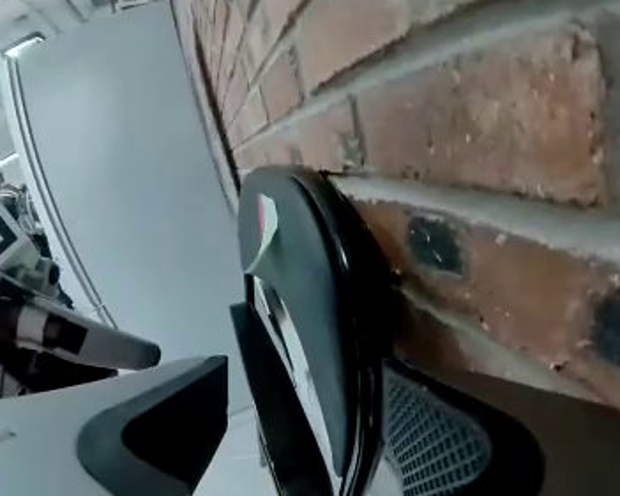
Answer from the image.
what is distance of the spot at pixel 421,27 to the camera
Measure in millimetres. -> Roughly 74mm.
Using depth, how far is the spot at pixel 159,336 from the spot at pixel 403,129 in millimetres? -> I get 963mm.
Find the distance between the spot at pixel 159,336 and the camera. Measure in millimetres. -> The depth is 816mm.
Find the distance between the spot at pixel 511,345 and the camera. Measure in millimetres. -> The depth is 91mm.
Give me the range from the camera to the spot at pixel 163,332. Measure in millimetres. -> It's about 817mm away.
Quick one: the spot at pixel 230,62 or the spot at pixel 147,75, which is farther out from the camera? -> My answer is the spot at pixel 147,75.
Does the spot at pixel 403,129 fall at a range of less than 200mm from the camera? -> yes
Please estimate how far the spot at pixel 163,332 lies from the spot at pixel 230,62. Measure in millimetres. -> Estimated: 825mm.
